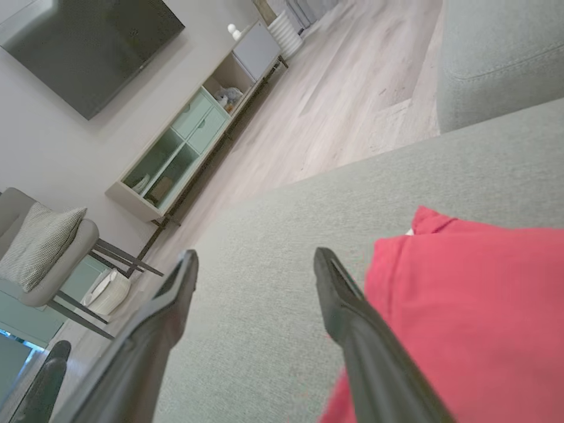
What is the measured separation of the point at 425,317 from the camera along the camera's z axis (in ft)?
0.434

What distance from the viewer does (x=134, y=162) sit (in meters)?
1.881

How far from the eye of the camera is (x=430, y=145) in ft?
1.003

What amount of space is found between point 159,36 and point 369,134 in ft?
6.622

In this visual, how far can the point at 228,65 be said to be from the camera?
2.524 metres

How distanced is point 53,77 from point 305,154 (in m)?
1.722

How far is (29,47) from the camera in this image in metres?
1.682

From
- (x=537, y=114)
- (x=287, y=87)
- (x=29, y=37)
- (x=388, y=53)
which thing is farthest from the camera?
(x=287, y=87)

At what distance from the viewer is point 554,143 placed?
0.673ft

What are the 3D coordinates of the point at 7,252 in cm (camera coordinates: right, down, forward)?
(-144.0, 20.8, 134.3)

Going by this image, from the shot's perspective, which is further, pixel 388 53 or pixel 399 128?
pixel 388 53

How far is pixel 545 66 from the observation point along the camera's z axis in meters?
0.336

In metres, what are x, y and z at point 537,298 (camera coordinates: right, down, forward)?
(0.093, 0.032, 0.109)

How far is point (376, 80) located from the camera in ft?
4.560

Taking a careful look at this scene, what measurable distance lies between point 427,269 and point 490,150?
151 mm

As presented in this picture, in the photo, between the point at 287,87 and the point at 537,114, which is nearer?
the point at 537,114

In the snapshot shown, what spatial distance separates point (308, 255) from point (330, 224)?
39mm

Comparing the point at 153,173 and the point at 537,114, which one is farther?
the point at 153,173

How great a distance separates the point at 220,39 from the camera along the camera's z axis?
274.0 cm

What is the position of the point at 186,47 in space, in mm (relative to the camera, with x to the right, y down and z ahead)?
(-820, -1408, 2505)

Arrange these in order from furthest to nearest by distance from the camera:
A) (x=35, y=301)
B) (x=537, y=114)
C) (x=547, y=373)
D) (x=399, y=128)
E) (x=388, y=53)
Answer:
(x=388, y=53) > (x=35, y=301) > (x=399, y=128) > (x=537, y=114) > (x=547, y=373)

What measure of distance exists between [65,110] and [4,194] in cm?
72.5

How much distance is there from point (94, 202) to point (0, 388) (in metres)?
1.808
